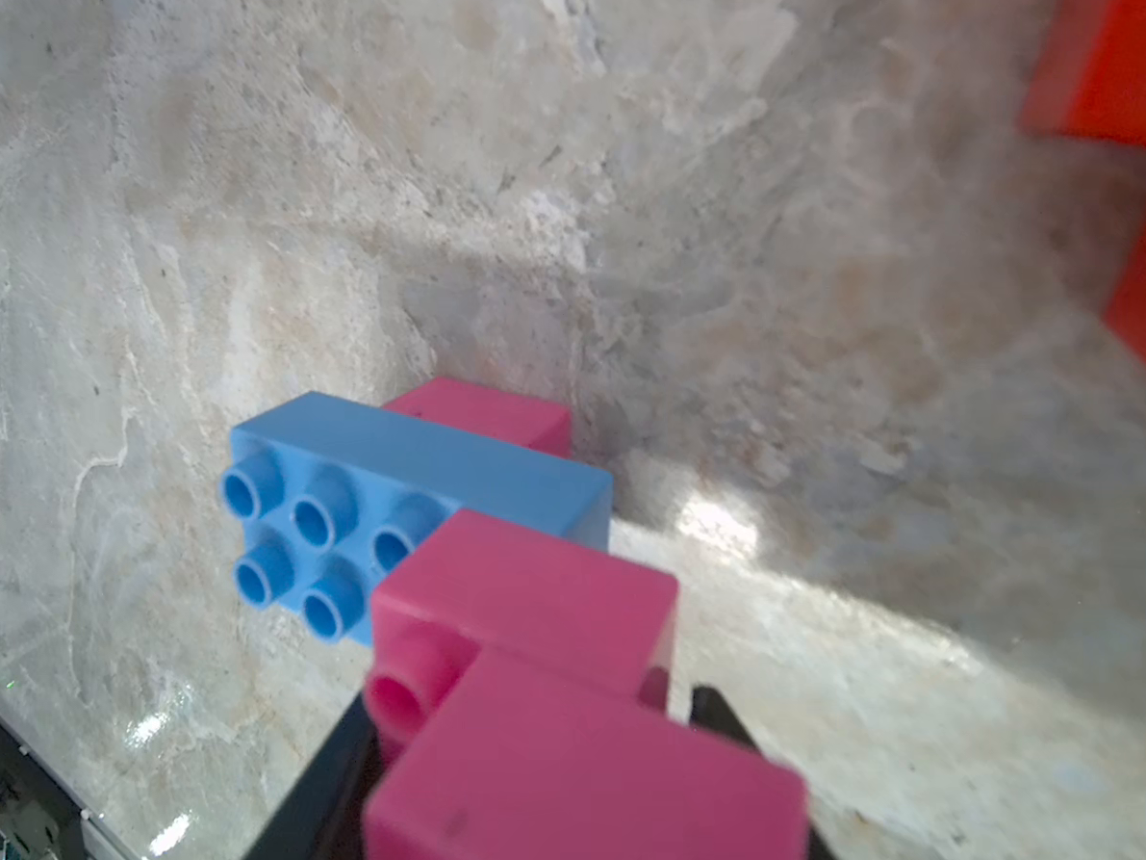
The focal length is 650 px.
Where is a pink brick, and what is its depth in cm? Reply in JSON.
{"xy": [555, 811], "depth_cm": 5.3}
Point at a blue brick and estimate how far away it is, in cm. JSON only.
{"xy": [343, 482], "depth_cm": 10.2}
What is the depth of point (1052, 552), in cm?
9.1
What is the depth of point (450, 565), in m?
0.08
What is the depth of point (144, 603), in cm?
22.9
